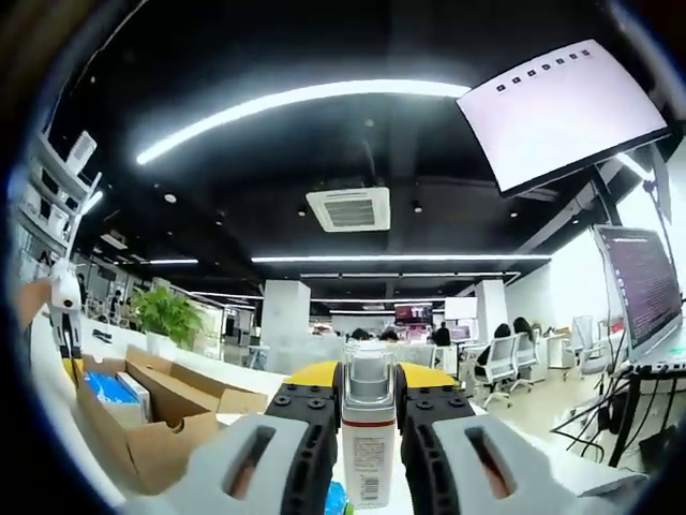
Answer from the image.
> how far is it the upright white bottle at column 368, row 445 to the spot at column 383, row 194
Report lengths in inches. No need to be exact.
about 100 in
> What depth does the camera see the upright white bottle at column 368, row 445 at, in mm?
about 88 mm
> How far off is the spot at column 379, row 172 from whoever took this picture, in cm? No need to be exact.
about 244 cm
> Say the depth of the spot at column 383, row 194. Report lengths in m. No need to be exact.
about 2.46 m
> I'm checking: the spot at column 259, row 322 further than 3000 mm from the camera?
yes
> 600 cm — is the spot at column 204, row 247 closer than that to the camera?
yes
